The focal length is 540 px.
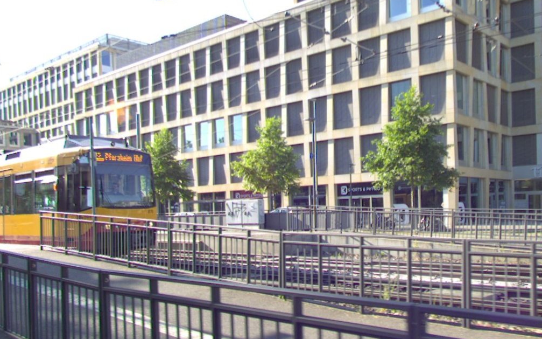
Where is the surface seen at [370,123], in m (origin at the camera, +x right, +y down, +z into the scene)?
(8.07, -3.59, 43.20)

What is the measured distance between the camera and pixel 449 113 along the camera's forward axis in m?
38.0

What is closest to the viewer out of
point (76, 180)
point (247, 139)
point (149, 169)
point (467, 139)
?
point (76, 180)

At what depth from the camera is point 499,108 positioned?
4397 cm

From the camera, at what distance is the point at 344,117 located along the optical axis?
4504cm

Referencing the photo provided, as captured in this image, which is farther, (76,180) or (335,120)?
(335,120)

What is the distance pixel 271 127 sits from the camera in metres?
41.7

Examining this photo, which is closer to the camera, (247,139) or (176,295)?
(176,295)

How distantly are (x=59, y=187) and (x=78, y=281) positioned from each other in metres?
7.15

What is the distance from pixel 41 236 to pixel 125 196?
8.73 ft

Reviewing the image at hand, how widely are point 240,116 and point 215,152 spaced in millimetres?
4866

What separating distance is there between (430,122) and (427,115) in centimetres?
56

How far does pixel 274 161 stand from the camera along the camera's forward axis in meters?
39.9

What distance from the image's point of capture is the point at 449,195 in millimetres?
37654

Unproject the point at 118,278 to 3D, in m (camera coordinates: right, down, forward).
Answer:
(-2.69, 1.90, 9.67)

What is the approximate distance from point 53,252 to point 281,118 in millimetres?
37481

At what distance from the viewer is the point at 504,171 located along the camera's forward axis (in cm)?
4467

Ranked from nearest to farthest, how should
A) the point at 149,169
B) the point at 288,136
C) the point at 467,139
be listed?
1. the point at 149,169
2. the point at 467,139
3. the point at 288,136

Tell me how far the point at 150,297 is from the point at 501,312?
499 cm

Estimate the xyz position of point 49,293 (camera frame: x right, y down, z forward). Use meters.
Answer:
(-3.36, 1.85, 8.35)

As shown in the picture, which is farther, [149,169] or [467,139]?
[467,139]

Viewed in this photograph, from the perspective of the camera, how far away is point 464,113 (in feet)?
131

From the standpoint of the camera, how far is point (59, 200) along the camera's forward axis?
15.8 meters
